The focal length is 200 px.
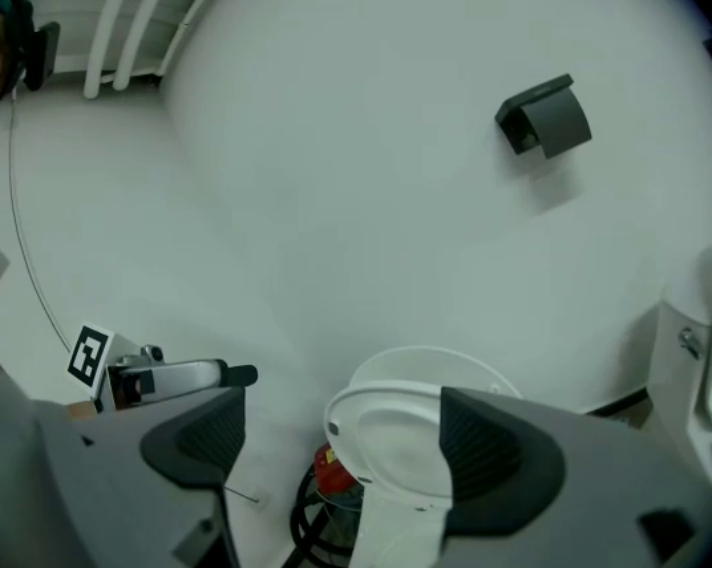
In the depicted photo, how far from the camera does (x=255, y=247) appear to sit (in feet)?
2.509

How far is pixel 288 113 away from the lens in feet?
1.621

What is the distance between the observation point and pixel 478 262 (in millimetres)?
466

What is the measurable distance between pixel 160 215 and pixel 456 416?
1.064 meters

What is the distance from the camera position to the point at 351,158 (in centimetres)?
49.3

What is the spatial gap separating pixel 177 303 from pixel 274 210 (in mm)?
502

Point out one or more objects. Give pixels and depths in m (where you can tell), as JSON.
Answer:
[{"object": "seat", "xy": [397, 449]}, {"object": "lid", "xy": [432, 361], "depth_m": 0.273}]

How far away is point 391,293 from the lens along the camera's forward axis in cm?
59.9

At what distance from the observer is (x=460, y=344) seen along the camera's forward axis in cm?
56.1

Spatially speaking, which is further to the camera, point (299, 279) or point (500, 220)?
point (299, 279)

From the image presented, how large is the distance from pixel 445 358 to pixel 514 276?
34.8 centimetres

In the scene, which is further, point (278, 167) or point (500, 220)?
point (278, 167)

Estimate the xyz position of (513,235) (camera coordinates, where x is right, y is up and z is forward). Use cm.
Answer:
(37.4, 11.6, 41.0)

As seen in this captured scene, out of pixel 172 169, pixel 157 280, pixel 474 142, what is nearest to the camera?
pixel 474 142

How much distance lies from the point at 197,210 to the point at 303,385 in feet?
3.249

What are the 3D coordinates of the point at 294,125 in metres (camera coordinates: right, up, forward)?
(-0.178, 0.490, 0.506)

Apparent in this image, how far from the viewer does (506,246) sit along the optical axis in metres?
0.425

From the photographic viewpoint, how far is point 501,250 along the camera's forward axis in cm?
43.4
